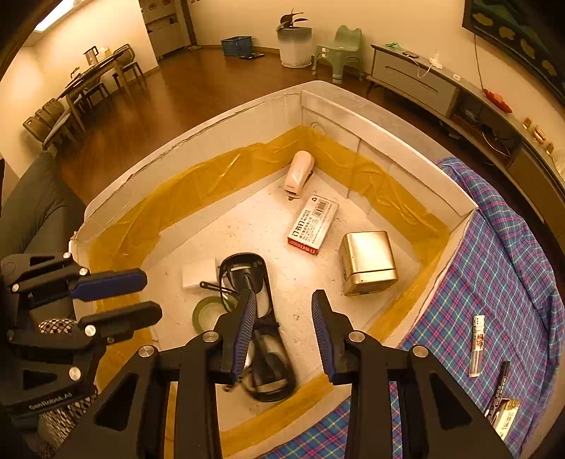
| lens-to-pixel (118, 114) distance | 1710 millimetres. |
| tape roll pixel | (198, 314) |
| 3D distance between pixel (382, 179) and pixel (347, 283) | 112 millimetres. |
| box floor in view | Y. |
